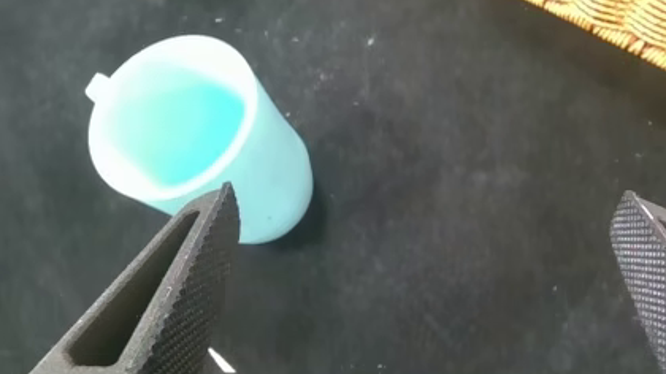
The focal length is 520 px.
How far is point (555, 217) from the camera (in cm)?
26.3
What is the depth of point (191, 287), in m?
0.094
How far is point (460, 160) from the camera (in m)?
0.284
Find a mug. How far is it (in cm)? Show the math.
Pixel: (192, 130)
Edges: (130, 57), (262, 243)
Size in the image = sqrt((262 - 130)**2 + (243 - 57)**2) = 228 px
True size ~ 10.9 cm
Distance from the camera = focal length * true size / size in the image = 520 * 10.9 / 228 = 24.9 cm
